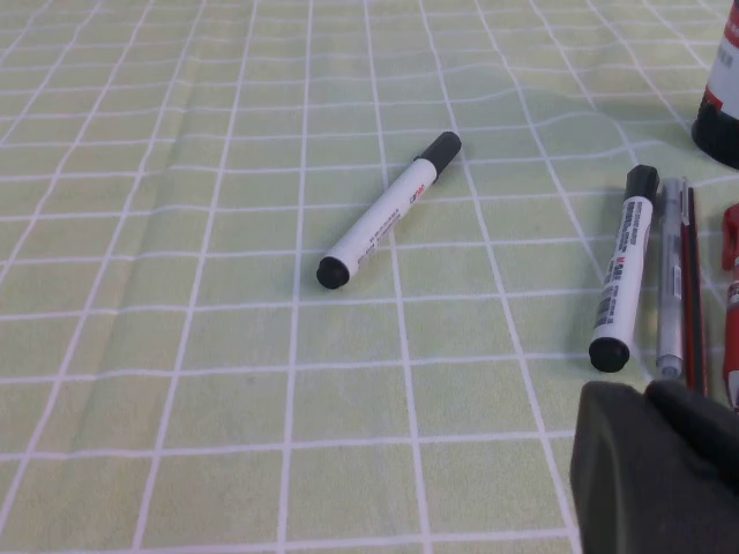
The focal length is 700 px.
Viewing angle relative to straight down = 50°
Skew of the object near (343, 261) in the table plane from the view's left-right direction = 61°
